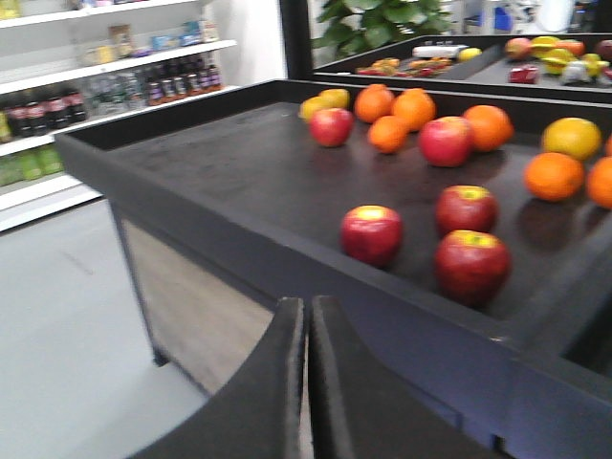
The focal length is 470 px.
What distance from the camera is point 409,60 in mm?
1920

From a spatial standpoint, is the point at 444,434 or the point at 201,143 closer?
the point at 444,434

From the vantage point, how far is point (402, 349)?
0.456 m

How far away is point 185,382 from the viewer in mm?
1413

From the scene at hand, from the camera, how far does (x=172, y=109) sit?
4.379ft

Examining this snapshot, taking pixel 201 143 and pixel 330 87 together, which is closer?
pixel 201 143

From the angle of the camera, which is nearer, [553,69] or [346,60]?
[553,69]

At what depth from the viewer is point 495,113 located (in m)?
0.905

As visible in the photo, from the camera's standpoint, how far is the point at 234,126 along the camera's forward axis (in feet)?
4.396

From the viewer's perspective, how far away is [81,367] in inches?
59.96

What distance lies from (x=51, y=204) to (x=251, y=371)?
2.937 meters

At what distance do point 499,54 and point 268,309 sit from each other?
1.472 meters

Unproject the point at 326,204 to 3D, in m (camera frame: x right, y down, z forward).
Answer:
(0.039, -0.019, 0.806)

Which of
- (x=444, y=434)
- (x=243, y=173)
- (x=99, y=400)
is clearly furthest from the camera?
(x=99, y=400)

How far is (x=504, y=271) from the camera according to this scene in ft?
1.594

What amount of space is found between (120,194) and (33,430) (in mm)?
821

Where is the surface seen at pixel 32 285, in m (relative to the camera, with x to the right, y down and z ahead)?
(-1.148, 0.297, 2.031)

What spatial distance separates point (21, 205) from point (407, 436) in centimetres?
293.9

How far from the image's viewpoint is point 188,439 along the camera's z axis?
2.43 inches

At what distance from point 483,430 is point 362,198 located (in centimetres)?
44.1

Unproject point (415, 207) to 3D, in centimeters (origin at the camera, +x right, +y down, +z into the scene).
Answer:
(17.8, -1.3, 75.6)

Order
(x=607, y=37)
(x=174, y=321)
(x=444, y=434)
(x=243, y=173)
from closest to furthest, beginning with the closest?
(x=444, y=434), (x=243, y=173), (x=174, y=321), (x=607, y=37)

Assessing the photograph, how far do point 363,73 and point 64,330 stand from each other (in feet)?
4.641
